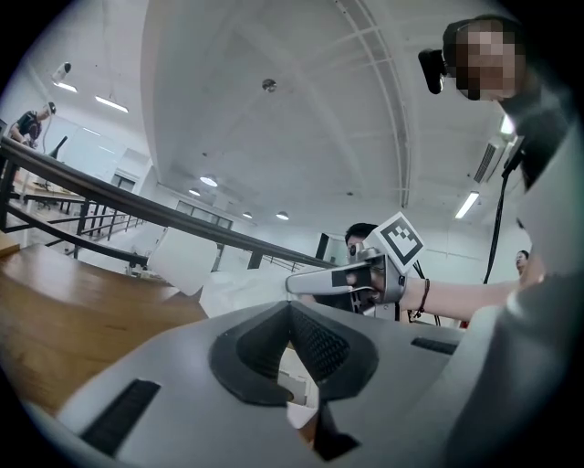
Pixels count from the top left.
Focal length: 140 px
**Question:** how far away is the point at (404, 172) from the point at (345, 146)
(in feet) Leave out the unit.
**Answer:** 4.8

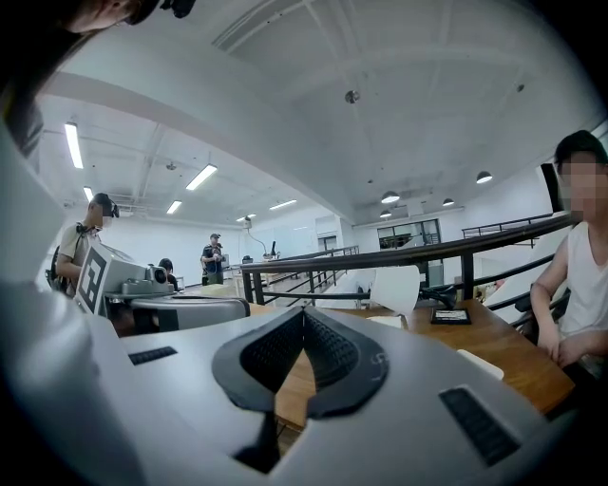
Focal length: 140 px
**Question:** how far away is the point at (199, 150) from the point at (349, 111)
(in feet) Leave out the unit.
**Answer:** 10.3

